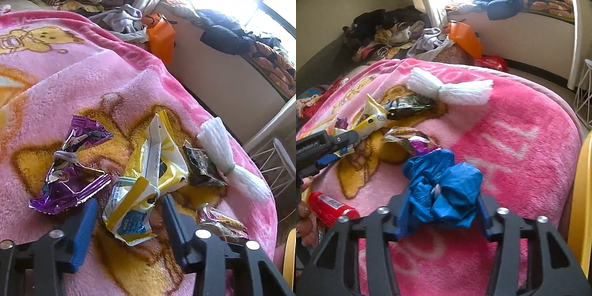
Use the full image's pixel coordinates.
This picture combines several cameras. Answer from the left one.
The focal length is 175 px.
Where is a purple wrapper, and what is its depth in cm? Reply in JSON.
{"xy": [70, 178], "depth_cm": 10.8}
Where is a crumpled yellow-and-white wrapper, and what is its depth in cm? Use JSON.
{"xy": [150, 172], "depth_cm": 12.4}
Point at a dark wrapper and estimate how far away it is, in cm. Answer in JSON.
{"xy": [200, 166], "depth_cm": 16.8}
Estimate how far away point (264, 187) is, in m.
0.19
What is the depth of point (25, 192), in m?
0.10
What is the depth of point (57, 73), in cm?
15.6
